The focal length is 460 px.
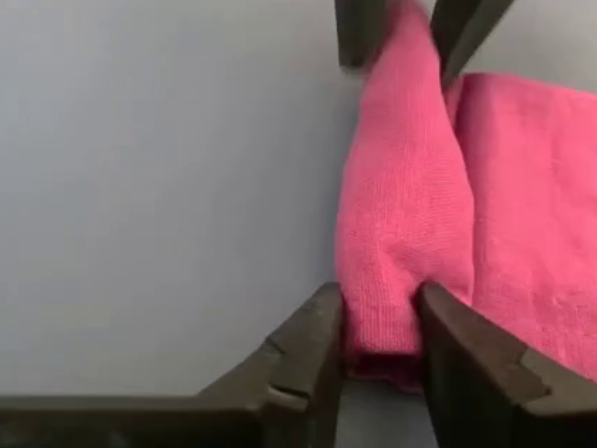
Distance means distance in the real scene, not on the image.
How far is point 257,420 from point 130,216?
100mm

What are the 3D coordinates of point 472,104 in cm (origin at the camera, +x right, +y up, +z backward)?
(5.2, 3.6, -13.4)

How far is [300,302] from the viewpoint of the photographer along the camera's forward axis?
0.384 ft

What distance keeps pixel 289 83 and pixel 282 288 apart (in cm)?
7.1

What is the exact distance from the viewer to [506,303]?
110 millimetres

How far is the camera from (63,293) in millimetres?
114

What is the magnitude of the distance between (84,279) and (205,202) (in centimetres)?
3.5

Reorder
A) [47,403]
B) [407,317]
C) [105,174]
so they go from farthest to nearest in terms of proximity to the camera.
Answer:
[105,174], [407,317], [47,403]

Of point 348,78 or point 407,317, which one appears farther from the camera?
point 348,78

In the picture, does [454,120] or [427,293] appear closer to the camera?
[427,293]

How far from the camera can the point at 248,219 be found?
128 mm

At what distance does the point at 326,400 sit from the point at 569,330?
0.07m

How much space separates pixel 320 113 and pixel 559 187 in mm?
75

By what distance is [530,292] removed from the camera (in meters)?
0.11

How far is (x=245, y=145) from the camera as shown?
5.50 inches

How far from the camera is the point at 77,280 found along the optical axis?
0.12m

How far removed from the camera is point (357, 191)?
10.3 centimetres

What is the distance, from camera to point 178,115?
0.14 m

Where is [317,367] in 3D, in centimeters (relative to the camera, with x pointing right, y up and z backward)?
(0.3, -2.0, -6.5)

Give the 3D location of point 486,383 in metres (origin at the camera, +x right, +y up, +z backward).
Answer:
(0.027, -0.023, -0.065)

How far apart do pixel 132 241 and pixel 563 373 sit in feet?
0.33

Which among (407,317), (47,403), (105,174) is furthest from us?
(105,174)
